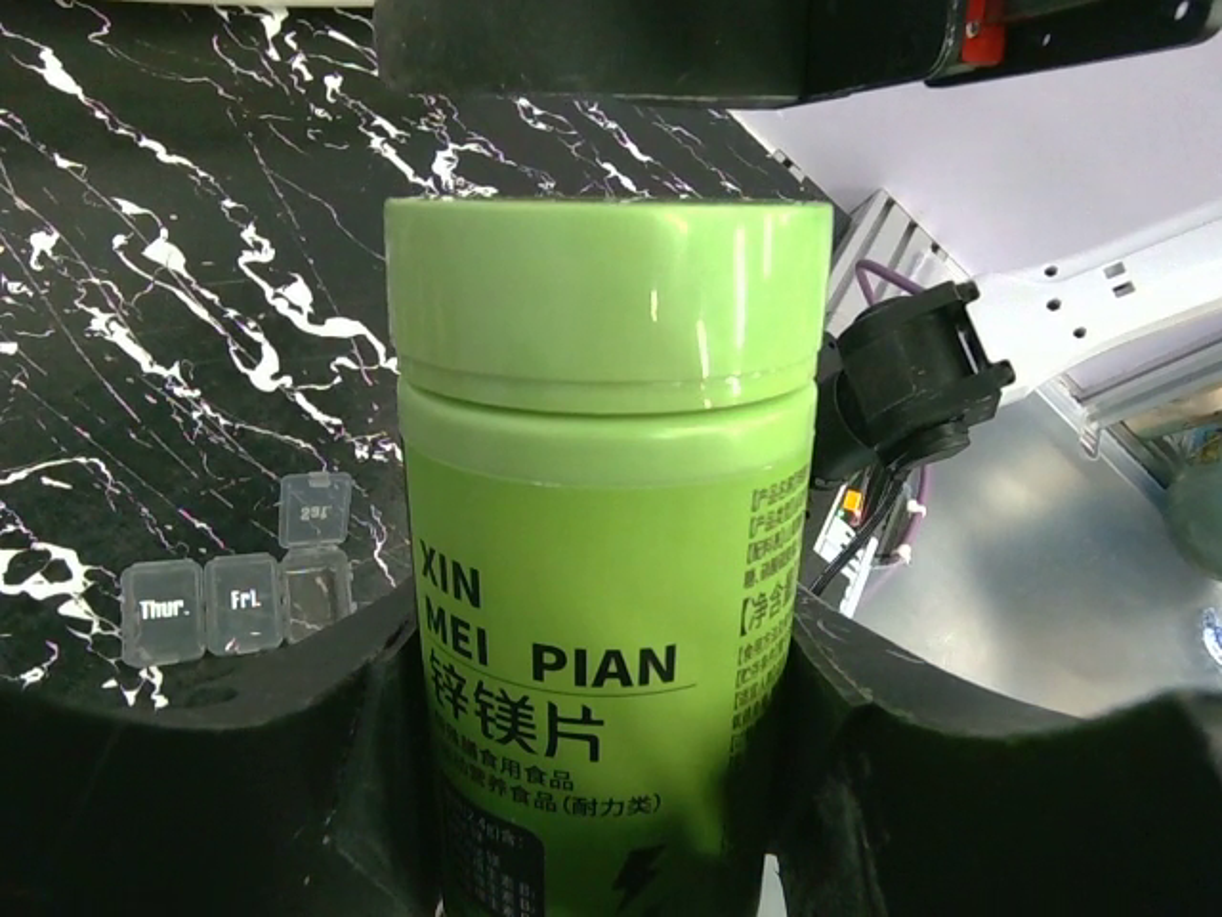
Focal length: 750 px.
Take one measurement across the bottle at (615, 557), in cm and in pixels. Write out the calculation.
Physical span ≈ 4.5 cm
Opposite edges: (413, 557), (799, 557)
Span in the image = 799 - 413 = 386 px
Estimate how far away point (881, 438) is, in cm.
41.8
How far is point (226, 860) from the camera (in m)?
0.057
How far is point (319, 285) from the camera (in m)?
0.391
